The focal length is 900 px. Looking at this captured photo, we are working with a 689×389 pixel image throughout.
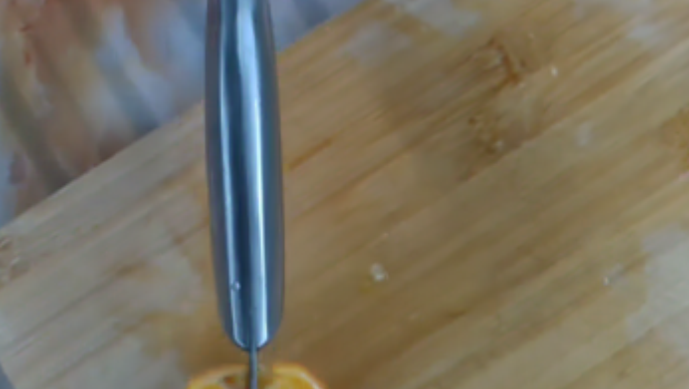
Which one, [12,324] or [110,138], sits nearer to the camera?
[12,324]

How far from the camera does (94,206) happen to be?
0.327 meters

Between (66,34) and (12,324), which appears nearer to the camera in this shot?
(12,324)

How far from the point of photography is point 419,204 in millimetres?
335

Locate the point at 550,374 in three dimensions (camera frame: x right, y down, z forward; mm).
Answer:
(74, 65, 336)

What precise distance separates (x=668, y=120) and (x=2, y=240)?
249 mm

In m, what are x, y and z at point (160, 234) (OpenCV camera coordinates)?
(-0.068, 0.015, 0.328)

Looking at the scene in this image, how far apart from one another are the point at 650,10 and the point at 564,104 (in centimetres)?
4.7

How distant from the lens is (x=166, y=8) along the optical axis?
0.348 m

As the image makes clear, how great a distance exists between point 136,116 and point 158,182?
1.31 inches

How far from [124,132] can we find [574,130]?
17.0 centimetres

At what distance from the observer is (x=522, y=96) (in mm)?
339

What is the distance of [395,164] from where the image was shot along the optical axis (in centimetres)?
33.5

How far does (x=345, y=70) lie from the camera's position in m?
0.336

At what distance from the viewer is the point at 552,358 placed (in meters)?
0.336

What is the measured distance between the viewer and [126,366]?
1.066 feet

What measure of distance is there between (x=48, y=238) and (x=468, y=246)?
15.5 centimetres

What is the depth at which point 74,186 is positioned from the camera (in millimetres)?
327

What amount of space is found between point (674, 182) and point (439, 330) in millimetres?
101

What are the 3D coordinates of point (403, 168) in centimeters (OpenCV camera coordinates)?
(2.2, -1.0, 33.5)
